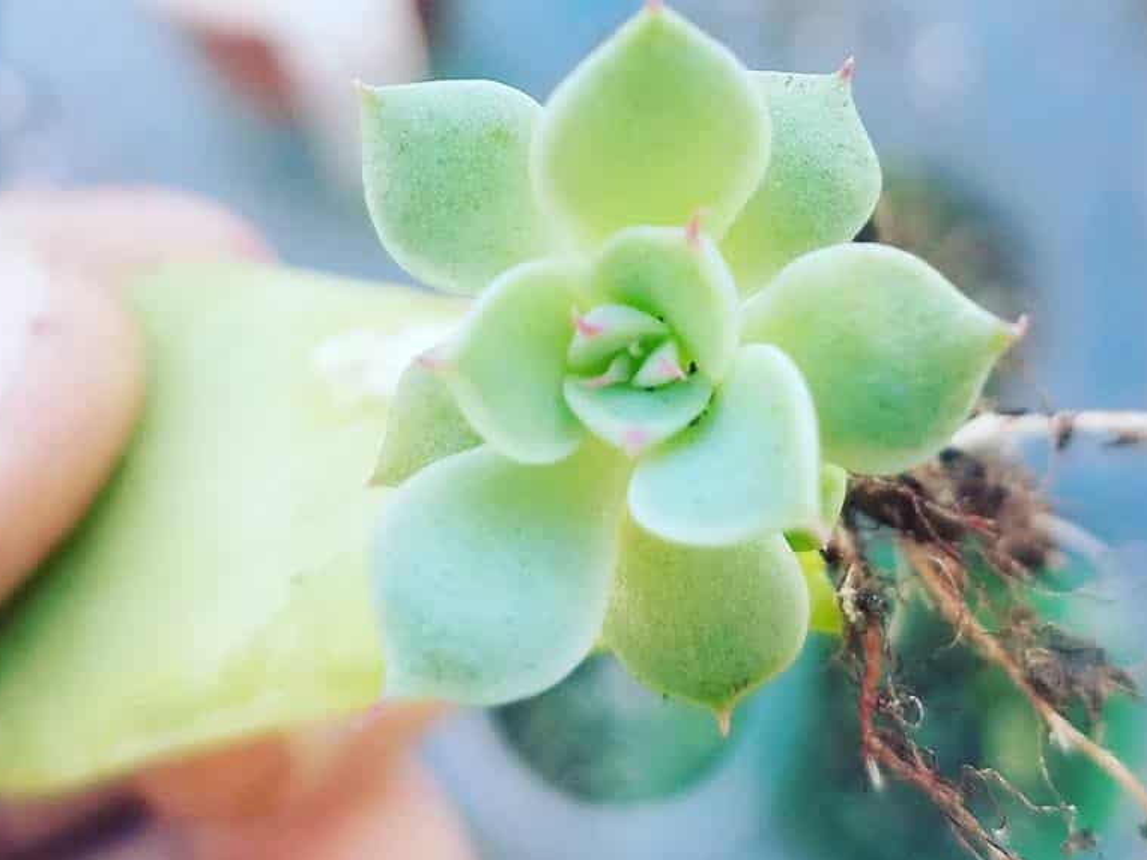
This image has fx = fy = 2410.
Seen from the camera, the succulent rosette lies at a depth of 0.10 m.
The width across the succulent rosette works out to 0.03 m.
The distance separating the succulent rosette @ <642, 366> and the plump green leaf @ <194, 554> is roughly 0.03 m.
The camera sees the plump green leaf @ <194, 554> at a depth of 0.12 m.
